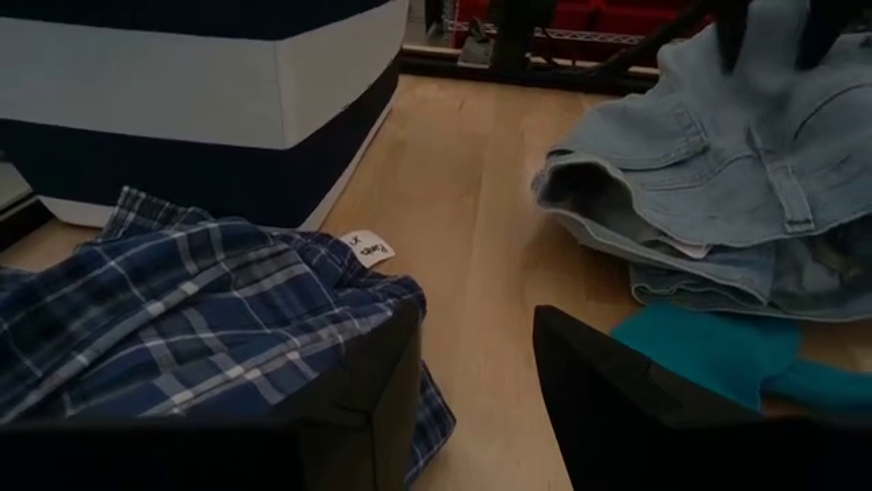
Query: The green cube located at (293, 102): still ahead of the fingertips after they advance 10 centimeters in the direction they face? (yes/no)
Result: Green cube not visible.
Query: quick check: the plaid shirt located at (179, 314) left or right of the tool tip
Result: left
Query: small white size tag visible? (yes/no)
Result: Yes.
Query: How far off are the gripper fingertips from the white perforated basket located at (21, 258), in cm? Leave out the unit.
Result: Not found.
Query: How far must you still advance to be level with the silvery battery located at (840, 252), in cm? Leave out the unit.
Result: Not found.
